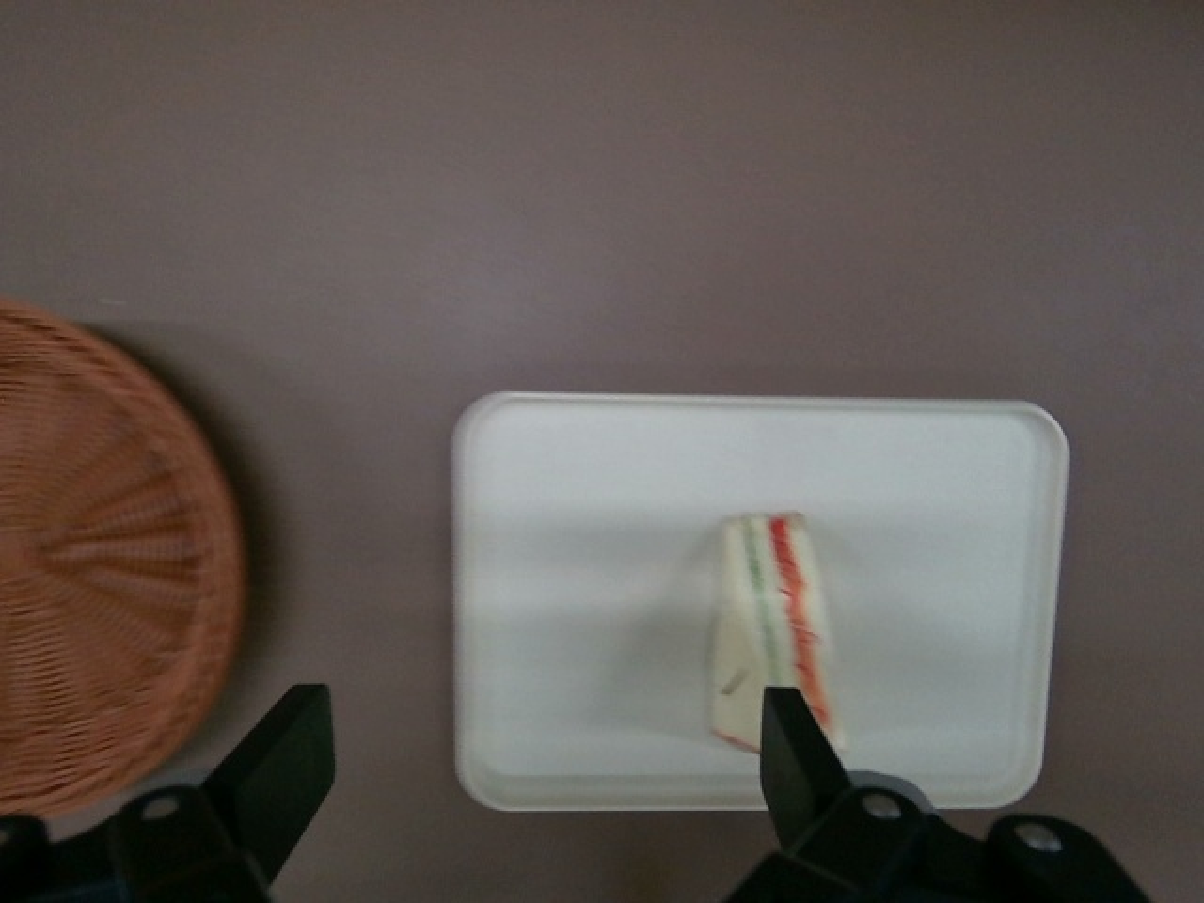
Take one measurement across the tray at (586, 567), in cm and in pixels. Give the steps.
Physical size ≈ 38.4 cm
Opposite edges: (454, 602), (1056, 602)
Apparent size = 1056 - 454 = 602 px
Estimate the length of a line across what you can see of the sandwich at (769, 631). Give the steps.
Physical size ≈ 6.7 cm
Opposite edges: (714, 637), (823, 626)
Apparent size = sqrt((823 - 714)^2 + (637 - 626)^2) = 110 px
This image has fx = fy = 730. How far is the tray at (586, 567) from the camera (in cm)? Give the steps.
Depth = focal length * physical size / apparent size = 730 * 38.4 / 602 = 46.6 cm
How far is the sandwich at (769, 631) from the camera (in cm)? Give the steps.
Depth = focal length * physical size / apparent size = 730 * 6.7 / 110 = 44.5 cm
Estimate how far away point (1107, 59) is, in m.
0.435
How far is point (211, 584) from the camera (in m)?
0.389
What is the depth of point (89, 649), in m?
0.437
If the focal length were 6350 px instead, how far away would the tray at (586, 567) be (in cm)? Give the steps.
Depth = focal length * physical size / apparent size = 6350 * 38.4 / 602 = 405.0 cm
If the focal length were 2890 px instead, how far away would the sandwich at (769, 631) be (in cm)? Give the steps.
Depth = focal length * physical size / apparent size = 2890 * 6.7 / 110 = 176.0 cm
